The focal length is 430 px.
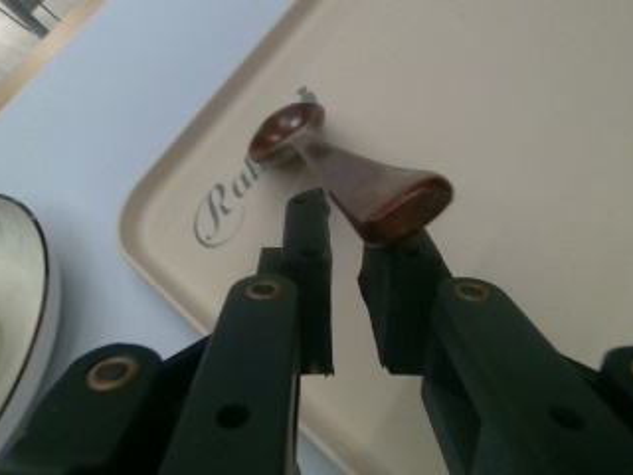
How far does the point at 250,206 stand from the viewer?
0.214 metres

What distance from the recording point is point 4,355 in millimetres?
216

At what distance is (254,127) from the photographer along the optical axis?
0.782ft

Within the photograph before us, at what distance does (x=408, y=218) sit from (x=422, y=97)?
142 millimetres

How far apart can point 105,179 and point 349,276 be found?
18.1 centimetres

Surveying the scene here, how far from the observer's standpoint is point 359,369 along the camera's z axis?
16.2cm

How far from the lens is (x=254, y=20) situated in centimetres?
29.1

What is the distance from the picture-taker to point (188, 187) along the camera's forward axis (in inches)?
9.26

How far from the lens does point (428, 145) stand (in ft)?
0.637

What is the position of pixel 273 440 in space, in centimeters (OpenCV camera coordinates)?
(-0.5, 2.3, 4.8)

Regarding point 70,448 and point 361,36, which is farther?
point 361,36

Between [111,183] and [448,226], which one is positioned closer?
[448,226]

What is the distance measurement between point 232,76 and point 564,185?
183 millimetres

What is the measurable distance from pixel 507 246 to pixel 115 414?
0.148 m

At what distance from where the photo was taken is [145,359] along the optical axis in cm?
6.3

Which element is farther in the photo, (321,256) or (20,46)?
(20,46)

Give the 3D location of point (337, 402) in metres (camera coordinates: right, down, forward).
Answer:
(0.008, 0.061, 0.159)
